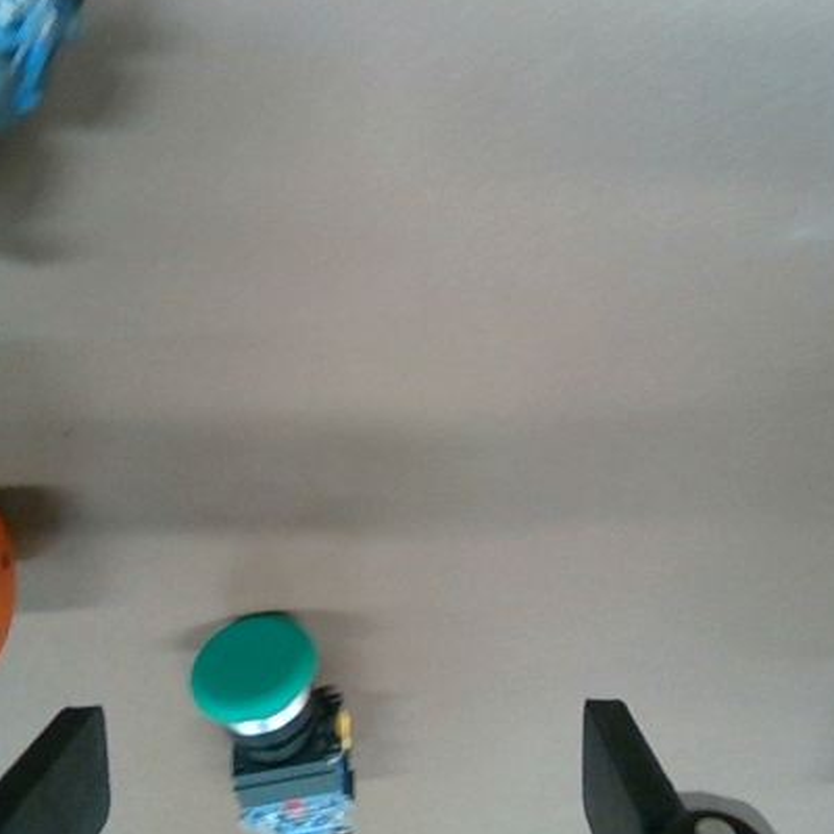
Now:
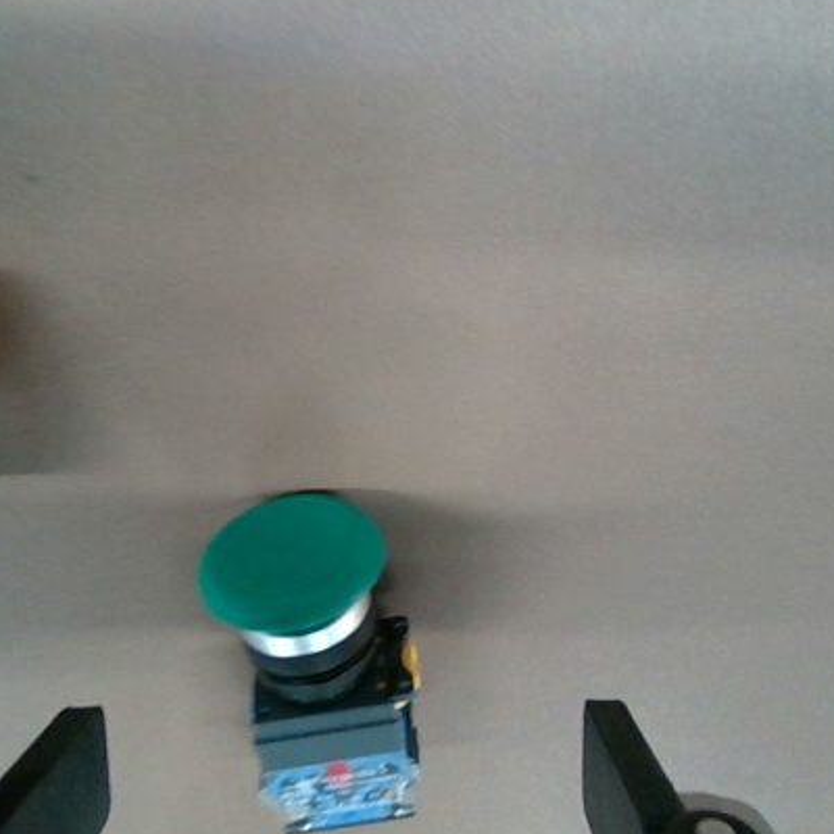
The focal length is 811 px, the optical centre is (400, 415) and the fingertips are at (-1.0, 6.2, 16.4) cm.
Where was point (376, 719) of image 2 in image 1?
[319, 771]
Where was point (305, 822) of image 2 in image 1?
out of view
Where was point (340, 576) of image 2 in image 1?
[289, 677]
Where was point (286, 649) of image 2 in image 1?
[252, 729]
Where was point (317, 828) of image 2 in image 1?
out of view
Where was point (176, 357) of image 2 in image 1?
[169, 531]
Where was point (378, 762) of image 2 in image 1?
[322, 798]
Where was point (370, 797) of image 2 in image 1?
[318, 822]
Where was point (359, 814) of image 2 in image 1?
out of view
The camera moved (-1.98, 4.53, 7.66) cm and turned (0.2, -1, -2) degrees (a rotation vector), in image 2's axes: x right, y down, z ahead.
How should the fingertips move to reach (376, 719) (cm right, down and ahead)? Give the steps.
Match in image 1: (319, 771)
Lens distortion: small
With the camera's turn undone = (319, 771) rotated by (-0.2, 1, 2) degrees = (321, 771)
Parallax in x = 321 − 376 = -55 px
Pixels from centre = 321 − 400 = -79 px
Depth = (focal length × move right − pixels from centre × move ahead) ÷ parallax = (811 × (-1.98) − (-79) × 7.66) ÷ (-55) = (-1605.78 − (-605.14)) ÷ (-55) = -1000.64 ÷ (-55) = 18.2 cm
Right of the camera = (x − centre x) × depth ÷ focal length = (376 − 400) × 18.2 ÷ 811 = -0.5 cm
Down from the camera = (y − centre y) × depth ÷ focal length = (719 − 415) × 18.2 ÷ 811 = 6.8 cm
From the fingertips = (right, down, depth) − fingertips = (-0.5, 6.8, 18.2) − (-1.0, 6.2, 16.4) = (0.5, 0.6, 1.8) cm
Between the fingers? no
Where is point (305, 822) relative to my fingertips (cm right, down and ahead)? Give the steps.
Match in image 1: out of view, so can't triangulate
Depth by eye ≈ 19.3 cm
Right of the camera = (x − centre x) × depth ÷ focal length = (305 − 400) × 19.3 ÷ 811 = -2.3 cm
Down from the camera = (y − centre y) × depth ÷ focal length = (822 − 415) × 19.3 ÷ 811 = 9.7 cm
From the fingertips = (right, down, depth) − fingertips = (-2.3, 9.7, 19.3) − (-1.0, 6.2, 16.4) = (-1.3, 3.5, 2.9) cm
Between the fingers? no
